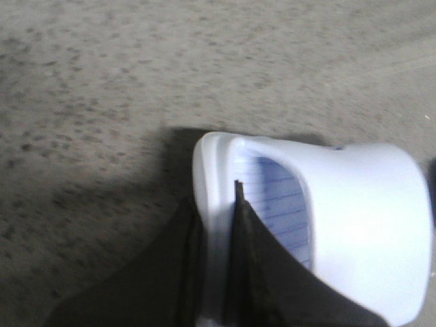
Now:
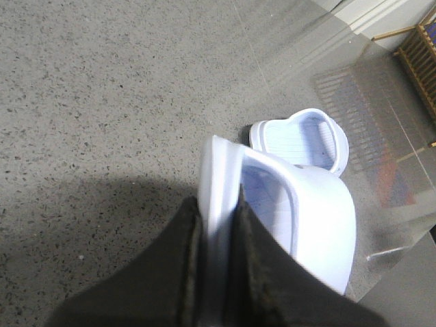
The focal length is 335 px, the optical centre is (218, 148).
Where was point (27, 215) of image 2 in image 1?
hidden
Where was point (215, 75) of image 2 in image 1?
[422, 90]
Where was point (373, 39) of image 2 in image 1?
out of view
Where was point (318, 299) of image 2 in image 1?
on the gripper
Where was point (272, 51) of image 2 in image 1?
out of view
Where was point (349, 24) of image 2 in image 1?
out of view
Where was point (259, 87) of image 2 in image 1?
out of view
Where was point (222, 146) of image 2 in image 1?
moved
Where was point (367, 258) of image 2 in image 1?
out of view
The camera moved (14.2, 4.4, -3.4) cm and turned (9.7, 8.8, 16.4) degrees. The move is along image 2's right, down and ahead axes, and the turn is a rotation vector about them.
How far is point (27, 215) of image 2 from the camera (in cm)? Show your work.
Match in image 1: hidden, so can't triangulate
Estimated depth ≈ 20.7 cm
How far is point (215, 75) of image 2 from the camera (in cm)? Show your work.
Match in image 1: (422, 90)
Lens distortion: small
With the camera's turn undone = (422, 90) rotated by (-9.7, -8.8, -16.4) degrees = (339, 106)
Shift in x = 339 − 215 = 124 px
Pixels from centre = 339 − 218 = 121 px
Depth = (focal length × move right − pixels from centre × move ahead) / shift = (335 × 14.2 − 121 × (-3.4)) / 124 = (4757 − (-411.4)) / 124 = 5168.4 / 124 = 41.7 cm
